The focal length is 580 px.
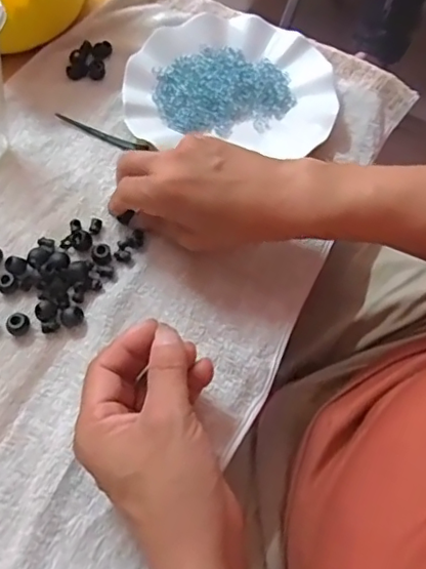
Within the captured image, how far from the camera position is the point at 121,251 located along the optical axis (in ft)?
1.436

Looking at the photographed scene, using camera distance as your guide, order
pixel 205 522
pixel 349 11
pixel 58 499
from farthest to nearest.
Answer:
pixel 349 11 → pixel 58 499 → pixel 205 522

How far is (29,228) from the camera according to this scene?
444 millimetres

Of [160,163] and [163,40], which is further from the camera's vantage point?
[163,40]

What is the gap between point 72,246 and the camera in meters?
0.436

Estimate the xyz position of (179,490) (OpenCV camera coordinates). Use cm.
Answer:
(-1.7, 9.7, 29.7)

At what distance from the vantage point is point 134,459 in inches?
12.24

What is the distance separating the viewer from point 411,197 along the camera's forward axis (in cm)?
39.3

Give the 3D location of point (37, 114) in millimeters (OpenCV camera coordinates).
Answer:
(-154, -148, 484)

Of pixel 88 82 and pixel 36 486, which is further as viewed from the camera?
pixel 88 82

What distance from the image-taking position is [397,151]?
117.8 centimetres

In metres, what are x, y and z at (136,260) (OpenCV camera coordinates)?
(-0.058, -0.019, 0.439)

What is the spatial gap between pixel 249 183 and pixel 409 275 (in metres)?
0.182

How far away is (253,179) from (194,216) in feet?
0.155

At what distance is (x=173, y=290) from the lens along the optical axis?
0.429m

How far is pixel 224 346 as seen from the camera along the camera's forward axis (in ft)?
1.353

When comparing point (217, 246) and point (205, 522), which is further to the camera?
point (217, 246)

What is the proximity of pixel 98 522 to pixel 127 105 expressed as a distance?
30.9 centimetres

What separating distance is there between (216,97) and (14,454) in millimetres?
316

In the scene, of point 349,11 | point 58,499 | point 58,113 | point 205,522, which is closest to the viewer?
point 205,522

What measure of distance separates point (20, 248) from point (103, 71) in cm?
18.8

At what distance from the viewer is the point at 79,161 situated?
0.473 meters

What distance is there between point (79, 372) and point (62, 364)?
0.014 metres
